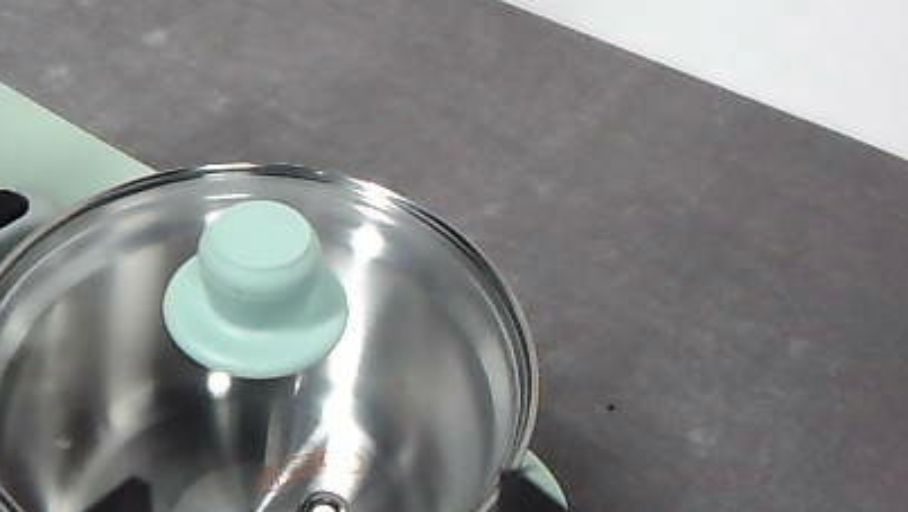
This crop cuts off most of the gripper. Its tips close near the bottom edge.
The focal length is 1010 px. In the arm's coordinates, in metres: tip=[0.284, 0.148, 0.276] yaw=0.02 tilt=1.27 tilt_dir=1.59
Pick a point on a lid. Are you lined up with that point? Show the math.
Lid: pixel (257, 292)
Going straight down, the gripper lands: below the picture
Gap right in the picture ~ -0.015 m
Gap up in the picture ~ 0.114 m
Picture right, in the arm's axes = (cos(yaw), sin(yaw)) = (cos(0.02), sin(0.02)) = (1.000, 0.020)
Picture up, in the arm's axes = (-sin(yaw), cos(yaw)) = (-0.020, 1.000)
Move = gap right * picture right + gap up * picture up = -0.015 * (1.000, 0.020) + 0.114 * (-0.020, 1.000) = (-0.017, 0.114) m
New position = tip + move = (0.284, 0.148) + (-0.017, 0.114) = (0.267, 0.262) m
Length of the move = sqrt((-0.017)**2 + 0.114**2) = 0.115 m
Lined up (within 0.02 m)? 0.115 >= 0.02, so no
